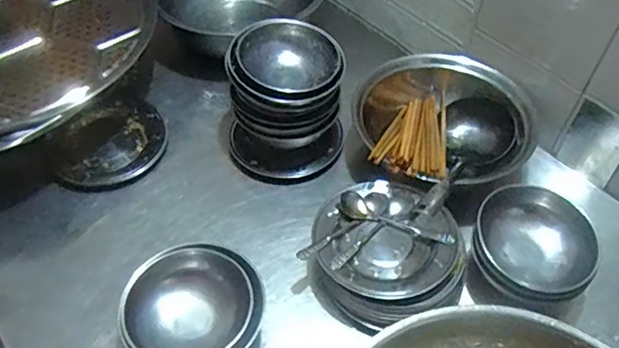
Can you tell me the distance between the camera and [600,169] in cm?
79.4

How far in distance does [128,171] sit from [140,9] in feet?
0.912

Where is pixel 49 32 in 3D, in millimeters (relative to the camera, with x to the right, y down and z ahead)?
(-423, -230, 864)

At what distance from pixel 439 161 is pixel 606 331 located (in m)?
0.300

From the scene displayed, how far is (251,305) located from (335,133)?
1.113ft

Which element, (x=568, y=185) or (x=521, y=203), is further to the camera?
(x=568, y=185)

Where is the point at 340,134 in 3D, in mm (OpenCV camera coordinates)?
(49, -64, 848)

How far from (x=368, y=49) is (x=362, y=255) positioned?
0.477 metres

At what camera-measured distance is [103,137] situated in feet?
2.915

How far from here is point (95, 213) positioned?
78.6 cm

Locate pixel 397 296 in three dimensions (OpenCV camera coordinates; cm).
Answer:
(10.5, 14.6, 63.4)

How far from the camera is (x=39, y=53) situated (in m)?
0.830

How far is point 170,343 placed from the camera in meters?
0.617

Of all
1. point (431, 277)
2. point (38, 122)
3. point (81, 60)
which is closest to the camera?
point (431, 277)

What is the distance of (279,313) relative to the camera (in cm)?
68.7

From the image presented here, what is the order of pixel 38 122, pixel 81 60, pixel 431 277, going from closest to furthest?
pixel 431 277 < pixel 38 122 < pixel 81 60

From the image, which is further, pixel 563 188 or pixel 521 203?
pixel 563 188

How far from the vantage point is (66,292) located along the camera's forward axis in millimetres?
710

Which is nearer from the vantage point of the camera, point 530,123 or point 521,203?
point 521,203

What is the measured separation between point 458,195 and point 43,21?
2.383 feet

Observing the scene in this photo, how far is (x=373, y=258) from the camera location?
68.6 cm

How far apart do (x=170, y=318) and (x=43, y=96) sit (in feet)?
1.248

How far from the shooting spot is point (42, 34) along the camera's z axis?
0.850m
